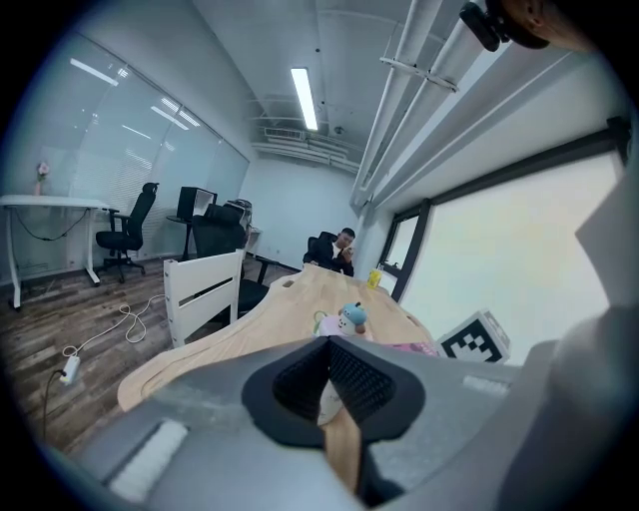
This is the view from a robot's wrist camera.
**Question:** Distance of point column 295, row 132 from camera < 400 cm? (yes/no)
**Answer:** Yes

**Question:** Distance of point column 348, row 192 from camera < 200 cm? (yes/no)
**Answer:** No

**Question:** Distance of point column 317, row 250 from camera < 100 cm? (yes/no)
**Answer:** No

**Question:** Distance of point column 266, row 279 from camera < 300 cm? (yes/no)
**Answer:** Yes

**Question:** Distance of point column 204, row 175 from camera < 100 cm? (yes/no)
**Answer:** No

